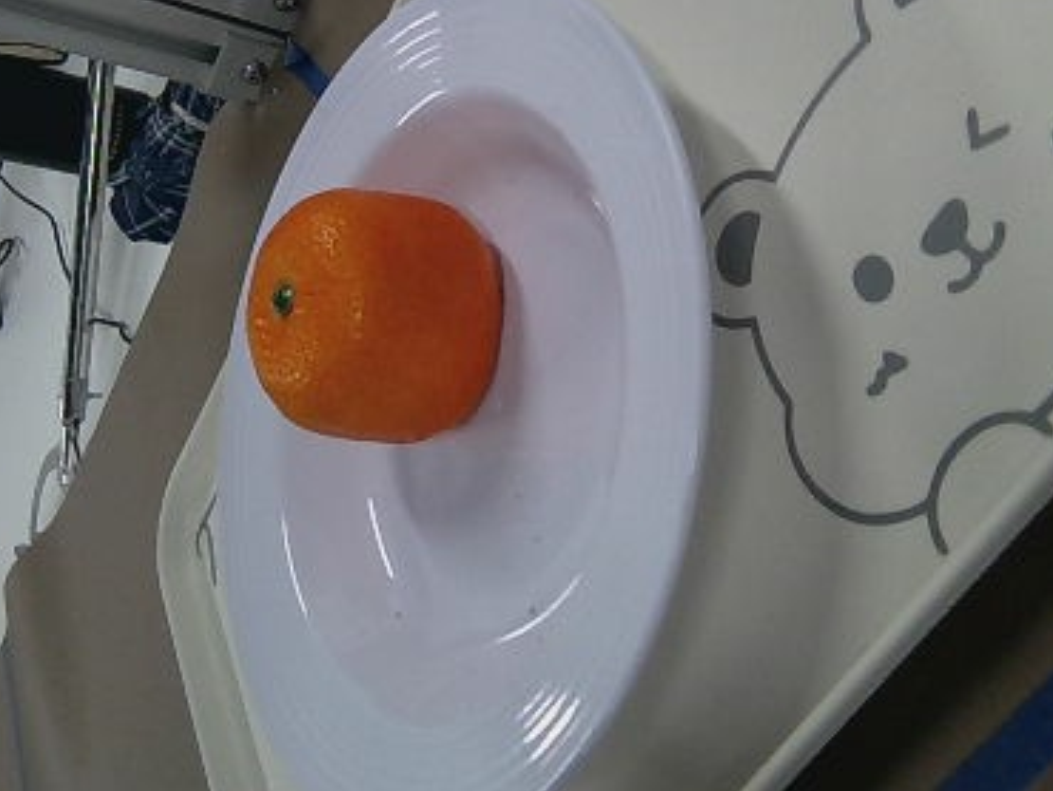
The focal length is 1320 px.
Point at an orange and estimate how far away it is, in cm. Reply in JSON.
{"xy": [377, 294], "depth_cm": 33.2}
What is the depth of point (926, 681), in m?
0.240
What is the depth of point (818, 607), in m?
0.259
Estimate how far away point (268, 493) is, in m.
0.411
